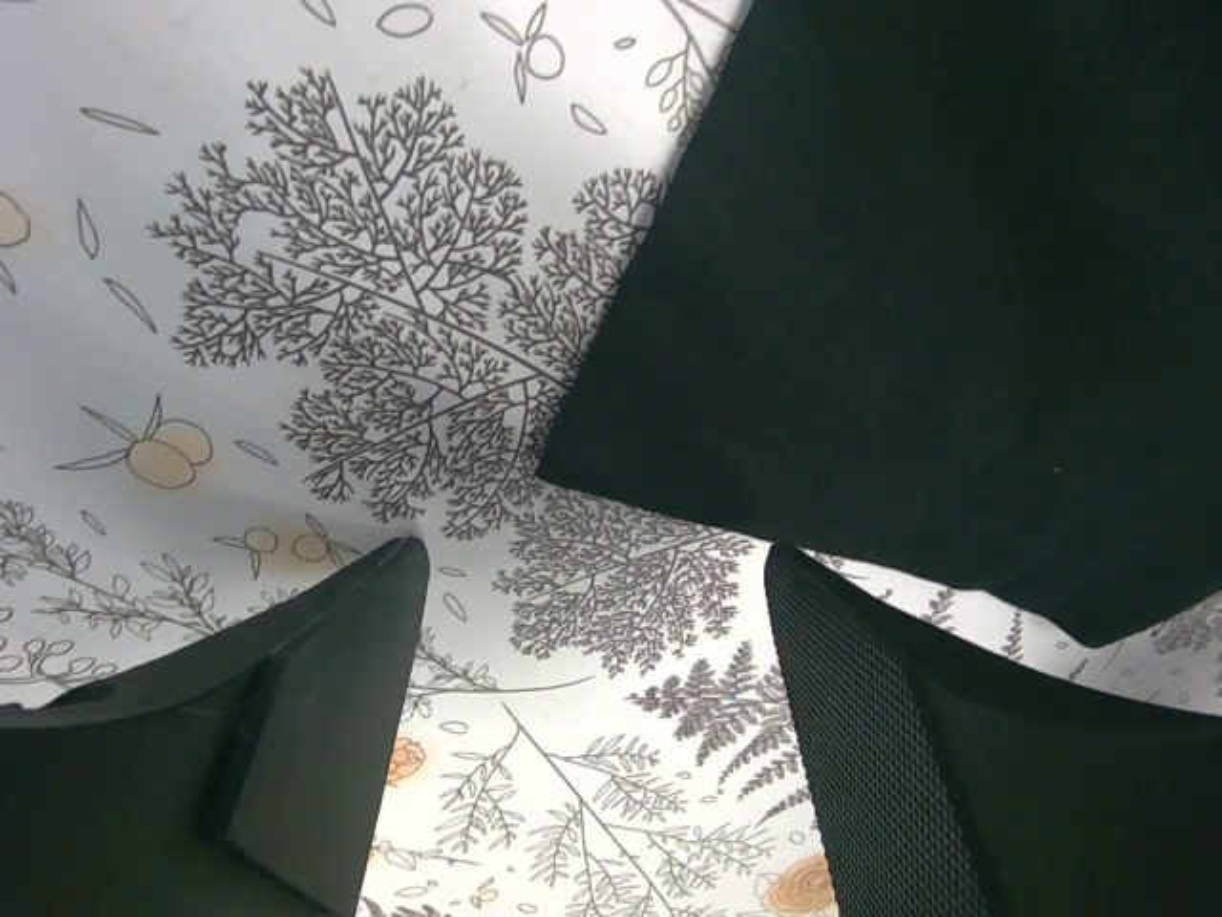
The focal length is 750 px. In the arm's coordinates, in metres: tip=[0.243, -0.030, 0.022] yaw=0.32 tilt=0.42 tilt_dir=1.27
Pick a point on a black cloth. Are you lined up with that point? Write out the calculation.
Black cloth: pixel (909, 335)
Where the gripper would land: (578, 529)
Gap right in the picture ≈ 0.065 m
Gap up in the picture ≈ 0.038 m
Picture right, in the arm's axes = (cos(yaw), sin(yaw)) = (cos(0.32), sin(0.32)) = (0.949, 0.315)
Picture up, in the arm's axes = (-sin(yaw), cos(yaw)) = (-0.315, 0.949)
Move = gap right * picture right + gap up * picture up = 0.065 * (0.949, 0.315) + 0.038 * (-0.315, 0.949) = (0.050, 0.057) m
Goal = tip + move = (0.243, -0.030) + (0.050, 0.057) = (0.293, 0.027) m
Length of the move = sqrt(0.050^2 + 0.057^2) = 0.076 m
Lined up (within 0.02 m)? 0.076 >= 0.02, so no
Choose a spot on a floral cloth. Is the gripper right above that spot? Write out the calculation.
Floral cloth: pixel (319, 237)
Where the gripper would land: (578, 529)
Gap right in the picture ≈ -0.040 m
Gap up in the picture ≈ 0.063 m
Picture right, in the arm's axes = (cos(yaw), sin(yaw)) = (cos(0.32), sin(0.32)) = (0.949, 0.315)
Picture up, in the arm's axes = (-sin(yaw), cos(yaw)) = (-0.315, 0.949)
Move = gap right * picture right + gap up * picture up = -0.040 * (0.949, 0.315) + 0.063 * (-0.315, 0.949) = (-0.058, 0.047) m
Goal = tip + move = (0.243, -0.030) + (-0.058, 0.047) = (0.185, 0.017) m
Length of the move = sqrt((-0.058)^2 + 0.047^2) = 0.075 m
Lined up (within 0.02 m)? 0.075 >= 0.02, so no
